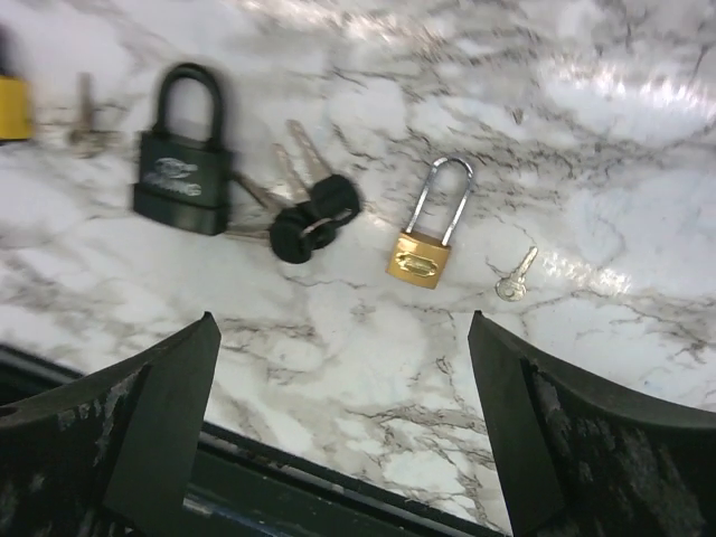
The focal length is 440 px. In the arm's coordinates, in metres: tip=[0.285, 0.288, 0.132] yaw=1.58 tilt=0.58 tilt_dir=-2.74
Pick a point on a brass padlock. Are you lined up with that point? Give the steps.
Brass padlock: pixel (418, 257)
Going straight down, the gripper lands at: (395, 244)
Error right in the image ~ 0.014 m
Error up in the image ~ -0.006 m
Image right, in the arm's axes = (cos(yaw), sin(yaw)) = (cos(1.58), sin(1.58)) = (-0.009, 1.000)
Image up, in the arm's axes = (-sin(yaw), cos(yaw)) = (-1.000, -0.009)
Move = error right * image right + error up * image up = 0.014 * (-0.009, 1.000) + (-0.006) * (-1.000, -0.009) = (0.006, 0.014) m
Goal = tip + move = (0.285, 0.288) + (0.006, 0.014) = (0.291, 0.302) m
Length of the move = sqrt(0.006**2 + 0.014**2) = 0.015 m
Lined up (within 0.02 m)? 0.015 < 0.02, so yes
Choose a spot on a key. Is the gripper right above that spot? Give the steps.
Key: pixel (510, 288)
Going straight down, the gripper lands at: (395, 244)
Error right in the image ~ 0.065 m
Error up in the image ~ -0.025 m
Image right, in the arm's axes = (cos(yaw), sin(yaw)) = (cos(1.58), sin(1.58)) = (-0.009, 1.000)
Image up, in the arm's axes = (-sin(yaw), cos(yaw)) = (-1.000, -0.009)
Move = error right * image right + error up * image up = 0.065 * (-0.009, 1.000) + (-0.025) * (-1.000, -0.009) = (0.024, 0.065) m
Goal = tip + move = (0.285, 0.288) + (0.024, 0.065) = (0.309, 0.353) m
Length of the move = sqrt(0.024**2 + 0.065**2) = 0.069 m
Lined up (within 0.02 m)? 0.069 >= 0.02, so no
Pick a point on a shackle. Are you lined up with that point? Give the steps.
Shackle: pixel (445, 159)
Going straight down, the gripper lands at: (395, 244)
Error right in the image ~ 0.025 m
Error up in the image ~ 0.046 m
Image right, in the arm's axes = (cos(yaw), sin(yaw)) = (cos(1.58), sin(1.58)) = (-0.009, 1.000)
Image up, in the arm's axes = (-sin(yaw), cos(yaw)) = (-1.000, -0.009)
Move = error right * image right + error up * image up = 0.025 * (-0.009, 1.000) + 0.046 * (-1.000, -0.009) = (-0.046, 0.025) m
Goal = tip + move = (0.285, 0.288) + (-0.046, 0.025) = (0.239, 0.313) m
Length of the move = sqrt((-0.046)**2 + 0.025**2) = 0.052 m
Lined up (within 0.02 m)? 0.052 >= 0.02, so no
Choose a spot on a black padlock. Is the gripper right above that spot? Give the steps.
Black padlock: pixel (182, 190)
Going straight down, the gripper lands at: (395, 244)
Error right in the image ~ -0.116 m
Error up in the image ~ 0.031 m
Image right, in the arm's axes = (cos(yaw), sin(yaw)) = (cos(1.58), sin(1.58)) = (-0.009, 1.000)
Image up, in the arm's axes = (-sin(yaw), cos(yaw)) = (-1.000, -0.009)
Move = error right * image right + error up * image up = -0.116 * (-0.009, 1.000) + 0.031 * (-1.000, -0.009) = (-0.030, -0.116) m
Goal = tip + move = (0.285, 0.288) + (-0.030, -0.116) = (0.255, 0.172) m
Length of the move = sqrt((-0.030)**2 + (-0.116)**2) = 0.120 m
Lined up (within 0.02 m)? 0.120 >= 0.02, so no
